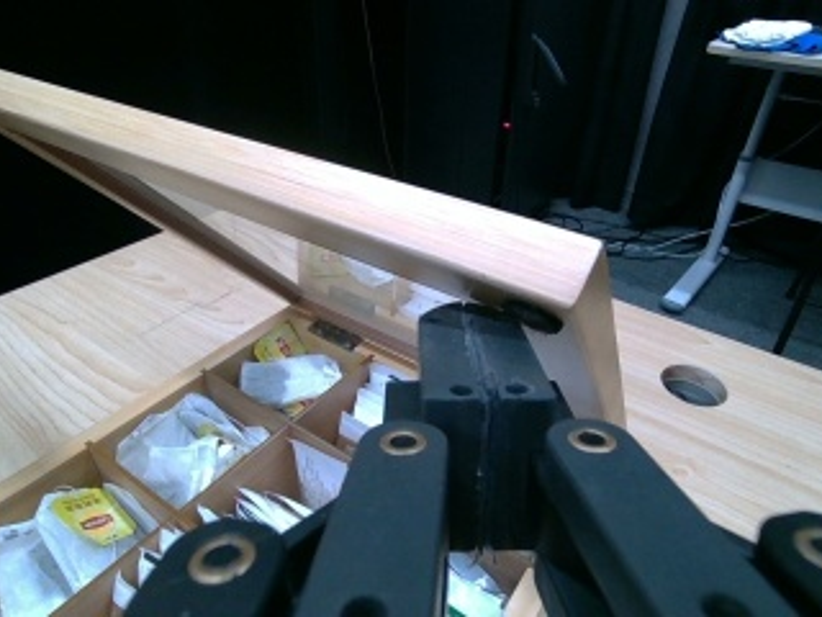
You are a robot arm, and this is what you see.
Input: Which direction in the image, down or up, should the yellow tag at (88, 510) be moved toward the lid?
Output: up
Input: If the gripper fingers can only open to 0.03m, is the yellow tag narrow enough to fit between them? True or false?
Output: true
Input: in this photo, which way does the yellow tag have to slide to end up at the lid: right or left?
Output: right
